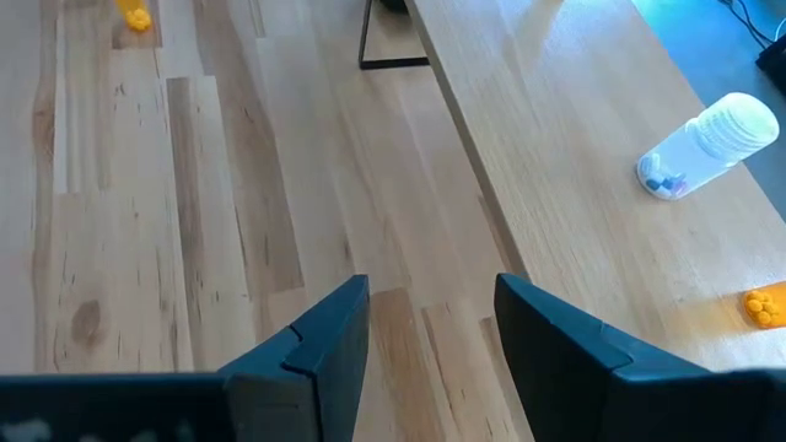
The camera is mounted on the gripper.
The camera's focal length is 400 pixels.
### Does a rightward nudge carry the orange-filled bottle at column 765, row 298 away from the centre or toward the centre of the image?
away from the centre

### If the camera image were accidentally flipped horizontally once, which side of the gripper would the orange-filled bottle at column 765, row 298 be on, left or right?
left

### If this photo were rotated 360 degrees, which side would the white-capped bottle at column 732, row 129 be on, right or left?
right

